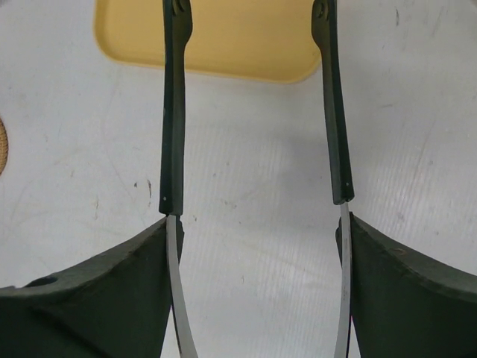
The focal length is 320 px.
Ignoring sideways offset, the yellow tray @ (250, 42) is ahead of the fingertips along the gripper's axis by 18.9 cm.
